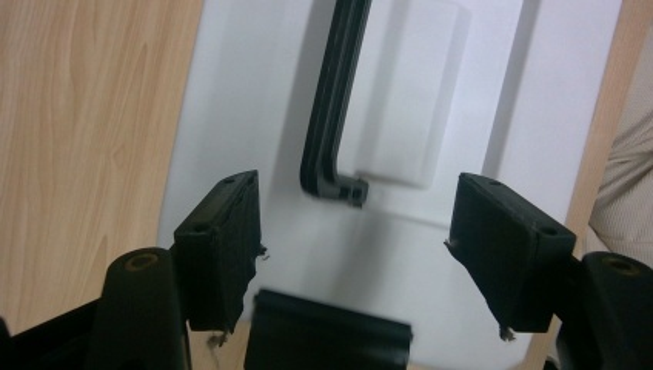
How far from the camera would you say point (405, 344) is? About 13.9 centimetres
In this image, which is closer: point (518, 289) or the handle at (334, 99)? Point (518, 289)
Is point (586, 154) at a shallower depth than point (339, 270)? Nope
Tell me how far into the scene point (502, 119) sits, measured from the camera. About 15.5 centimetres
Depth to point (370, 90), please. About 15.0 centimetres
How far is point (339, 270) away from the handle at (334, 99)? About 7.4 centimetres
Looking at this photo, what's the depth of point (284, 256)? About 15.1 centimetres
